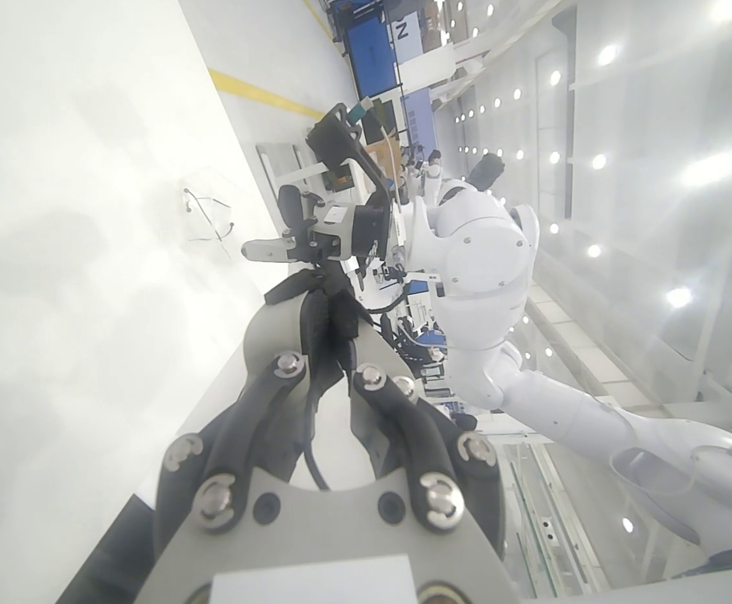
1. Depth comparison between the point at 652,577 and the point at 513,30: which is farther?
The point at 513,30 is deeper.
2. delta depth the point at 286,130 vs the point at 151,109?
2.0 m more distance.
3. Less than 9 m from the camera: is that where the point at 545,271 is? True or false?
true
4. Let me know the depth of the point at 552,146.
Somewhere near 6.4 m.
